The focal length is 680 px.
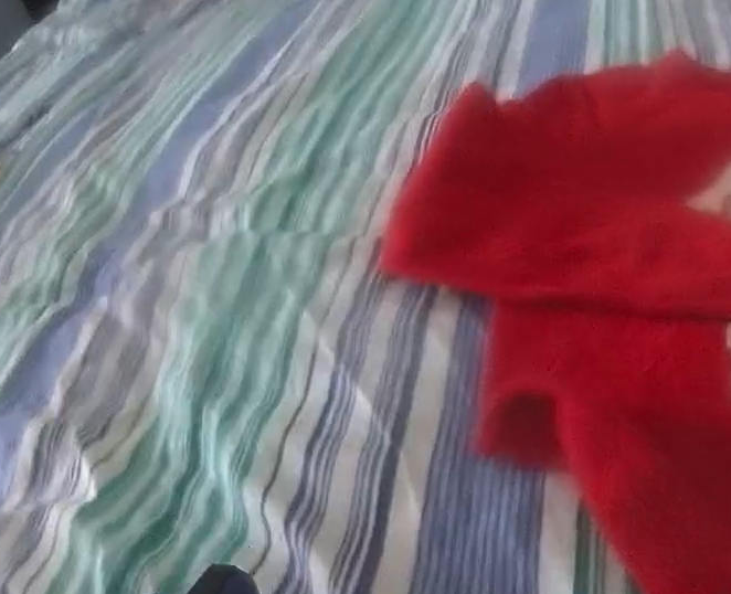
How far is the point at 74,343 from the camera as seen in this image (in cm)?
43.8

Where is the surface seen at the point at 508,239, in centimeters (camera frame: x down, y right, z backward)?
(-3.3, 7.9, -37.5)

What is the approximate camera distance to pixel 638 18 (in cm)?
53.6

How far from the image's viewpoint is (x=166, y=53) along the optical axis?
781 mm

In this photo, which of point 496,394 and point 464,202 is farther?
point 464,202

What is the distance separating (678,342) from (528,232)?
0.11 meters

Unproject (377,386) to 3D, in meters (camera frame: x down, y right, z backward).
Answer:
(0.044, 0.005, -0.336)

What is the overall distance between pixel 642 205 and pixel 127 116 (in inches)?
21.09

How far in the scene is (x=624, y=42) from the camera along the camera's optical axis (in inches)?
20.00

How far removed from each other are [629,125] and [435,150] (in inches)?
5.37

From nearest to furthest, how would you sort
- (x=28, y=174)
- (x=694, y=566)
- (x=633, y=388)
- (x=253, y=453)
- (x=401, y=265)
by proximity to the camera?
1. (x=694, y=566)
2. (x=633, y=388)
3. (x=253, y=453)
4. (x=401, y=265)
5. (x=28, y=174)

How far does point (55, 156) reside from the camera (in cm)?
67.3

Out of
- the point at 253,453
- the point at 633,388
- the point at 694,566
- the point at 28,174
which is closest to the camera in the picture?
the point at 694,566

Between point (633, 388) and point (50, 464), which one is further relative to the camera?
point (50, 464)

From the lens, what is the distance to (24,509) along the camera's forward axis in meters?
0.34

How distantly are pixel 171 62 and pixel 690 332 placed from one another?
66.3 centimetres

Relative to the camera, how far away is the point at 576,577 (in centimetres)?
24.2

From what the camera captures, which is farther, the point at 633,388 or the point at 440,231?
the point at 440,231

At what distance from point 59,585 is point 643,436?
281 millimetres

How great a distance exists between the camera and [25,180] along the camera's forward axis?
659 millimetres

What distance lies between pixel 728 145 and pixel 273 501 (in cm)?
34.2

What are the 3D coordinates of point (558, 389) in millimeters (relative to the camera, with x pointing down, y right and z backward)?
(42, 88, -301)

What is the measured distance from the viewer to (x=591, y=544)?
250 mm
